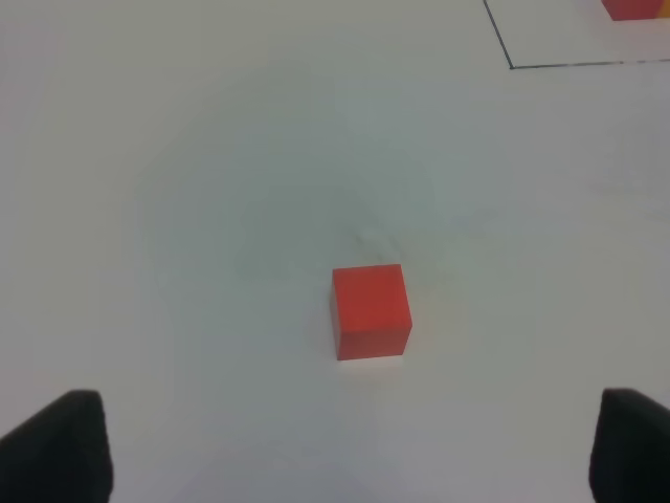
Tell me the gap between the fingertips and the red cube seen at (372, 310). In centimetres, please. Roughly is fine. Return JSON.
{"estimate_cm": 22}
